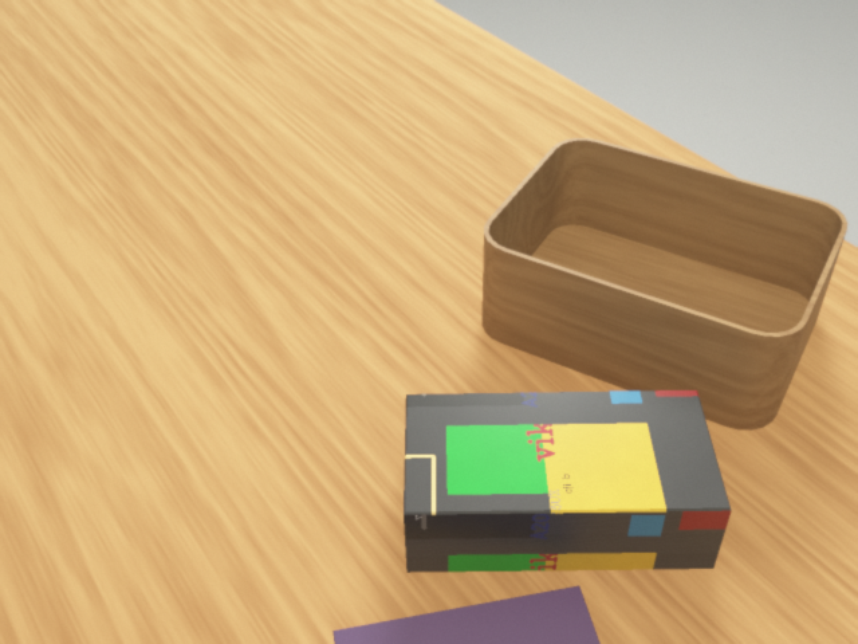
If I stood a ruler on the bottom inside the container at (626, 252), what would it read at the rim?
5.8 centimetres
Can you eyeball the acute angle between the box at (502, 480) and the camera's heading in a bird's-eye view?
89°
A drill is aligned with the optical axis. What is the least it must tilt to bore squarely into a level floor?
48°
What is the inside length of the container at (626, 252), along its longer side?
15.3 centimetres
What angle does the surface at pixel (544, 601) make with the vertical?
90°
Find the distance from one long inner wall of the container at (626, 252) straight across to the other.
11.0 centimetres
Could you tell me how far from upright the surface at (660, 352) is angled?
0°
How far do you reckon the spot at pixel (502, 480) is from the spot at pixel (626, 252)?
21.7 centimetres
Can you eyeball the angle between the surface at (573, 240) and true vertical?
90°
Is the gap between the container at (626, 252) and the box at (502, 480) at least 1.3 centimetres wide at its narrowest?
yes
